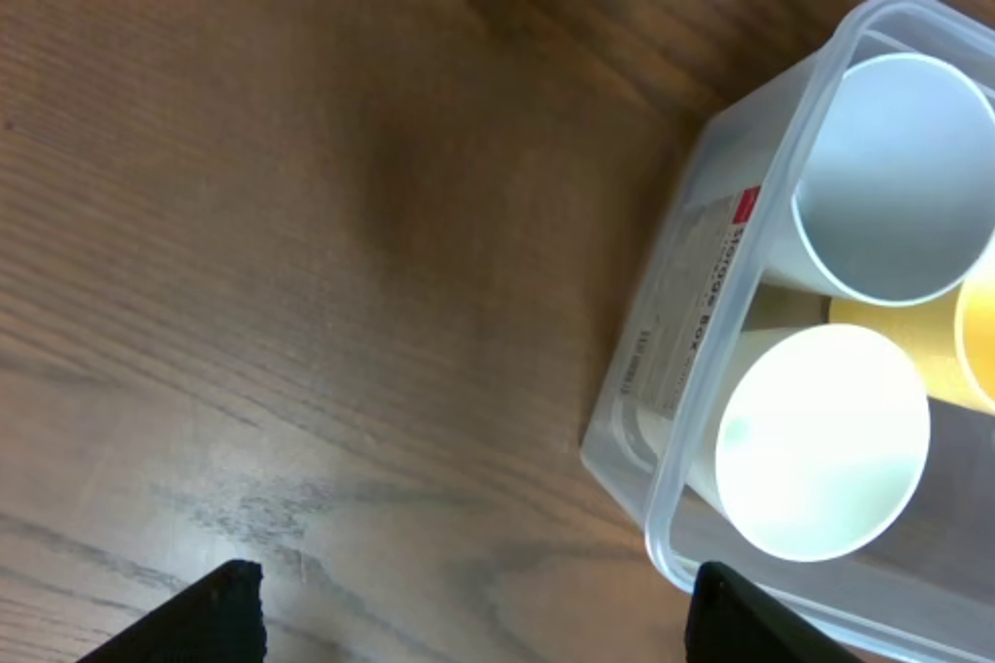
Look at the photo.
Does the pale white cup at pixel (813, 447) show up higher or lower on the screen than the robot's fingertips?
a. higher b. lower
a.
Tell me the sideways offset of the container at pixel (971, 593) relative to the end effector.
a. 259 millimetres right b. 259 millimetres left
a.
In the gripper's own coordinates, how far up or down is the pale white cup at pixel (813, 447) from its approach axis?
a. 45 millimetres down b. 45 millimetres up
a.
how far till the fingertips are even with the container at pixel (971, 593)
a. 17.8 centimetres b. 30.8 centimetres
a.
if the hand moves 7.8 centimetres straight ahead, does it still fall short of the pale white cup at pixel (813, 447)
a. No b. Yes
b.
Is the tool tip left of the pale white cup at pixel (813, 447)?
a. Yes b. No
a.
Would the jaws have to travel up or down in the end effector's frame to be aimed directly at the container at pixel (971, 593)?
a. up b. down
b.
